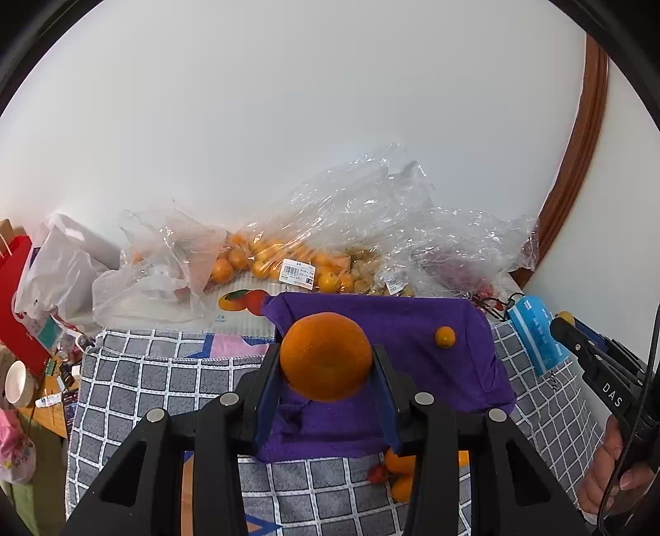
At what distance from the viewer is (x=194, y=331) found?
1.027 feet

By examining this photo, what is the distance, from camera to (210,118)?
0.292 metres

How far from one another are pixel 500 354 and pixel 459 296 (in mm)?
136

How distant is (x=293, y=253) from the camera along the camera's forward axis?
39.1 centimetres

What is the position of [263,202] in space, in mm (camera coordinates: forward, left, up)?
(410, 106, 143)

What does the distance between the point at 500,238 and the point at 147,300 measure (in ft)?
1.688

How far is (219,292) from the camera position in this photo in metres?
0.371

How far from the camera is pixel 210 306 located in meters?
0.348

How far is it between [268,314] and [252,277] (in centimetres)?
11.3

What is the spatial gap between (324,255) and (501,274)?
44.6 cm

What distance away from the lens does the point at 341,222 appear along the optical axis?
0.384 m

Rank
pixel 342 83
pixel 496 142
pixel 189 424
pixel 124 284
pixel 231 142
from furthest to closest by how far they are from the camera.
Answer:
pixel 496 142
pixel 231 142
pixel 342 83
pixel 124 284
pixel 189 424

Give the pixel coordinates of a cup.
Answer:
(19,382)

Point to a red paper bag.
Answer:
[17,297]

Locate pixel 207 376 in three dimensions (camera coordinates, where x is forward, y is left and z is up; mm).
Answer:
(273, 144, -110)

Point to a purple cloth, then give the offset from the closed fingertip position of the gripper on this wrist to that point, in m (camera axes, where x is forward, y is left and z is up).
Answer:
[466, 363], offset (0.211, -0.220, -0.086)

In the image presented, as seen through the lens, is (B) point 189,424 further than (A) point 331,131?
No

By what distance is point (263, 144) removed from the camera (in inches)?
13.36

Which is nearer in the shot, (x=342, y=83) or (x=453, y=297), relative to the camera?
(x=342, y=83)

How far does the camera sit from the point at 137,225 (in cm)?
21.4
